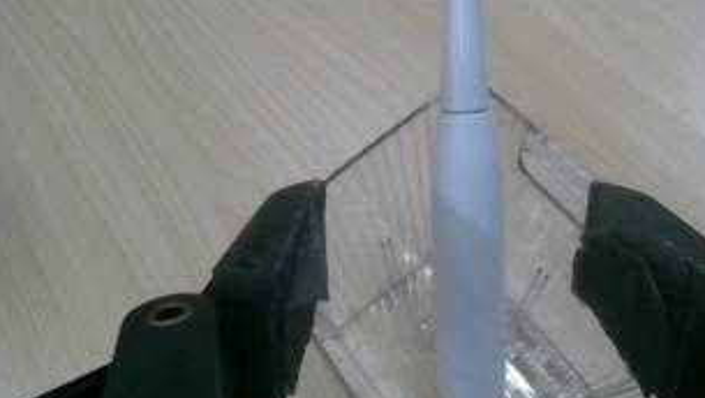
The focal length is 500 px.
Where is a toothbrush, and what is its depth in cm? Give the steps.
Position in the image: (468, 193)
Opposite edges: (434, 183), (501, 182)
Span in pixels = √((501 - 434)² + (183 - 182)²) = 67 px
Real span ≈ 2.1 cm
Depth = focal length · real span / span in pixels = 500 · 2.1 / 67 = 15.7 cm
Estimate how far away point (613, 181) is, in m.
0.27
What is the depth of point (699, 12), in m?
0.33
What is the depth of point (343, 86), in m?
0.32
